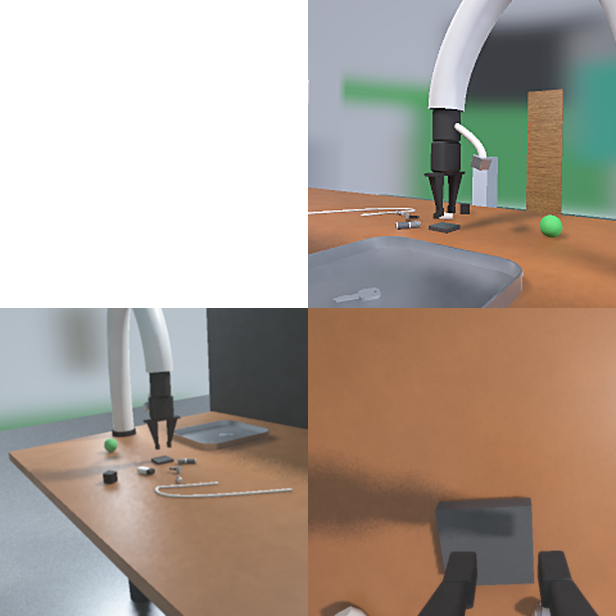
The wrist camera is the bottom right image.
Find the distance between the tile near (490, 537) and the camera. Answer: Along the camera's viewing axis, the tile near (490, 537) is 14.3 cm out.
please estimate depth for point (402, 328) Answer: Point (402, 328) sits 12.4 cm from the camera.
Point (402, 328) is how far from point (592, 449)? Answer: The actual distance between point (592, 449) and point (402, 328) is close to 10.1 cm.
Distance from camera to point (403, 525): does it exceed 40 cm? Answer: No.
